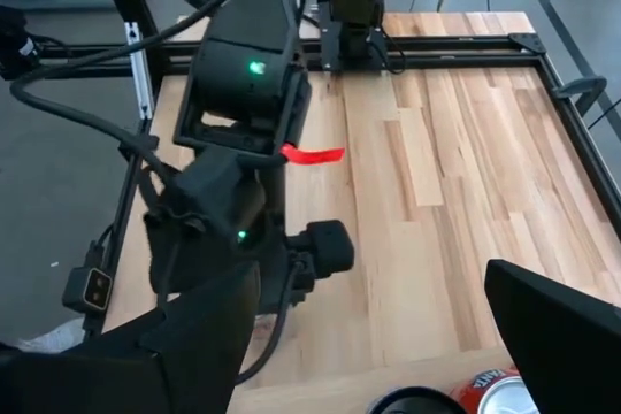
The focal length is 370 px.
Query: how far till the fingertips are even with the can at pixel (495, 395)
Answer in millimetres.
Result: 55 millimetres
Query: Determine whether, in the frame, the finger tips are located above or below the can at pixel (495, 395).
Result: above
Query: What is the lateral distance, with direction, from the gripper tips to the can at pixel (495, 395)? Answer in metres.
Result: right: 0.071 metres
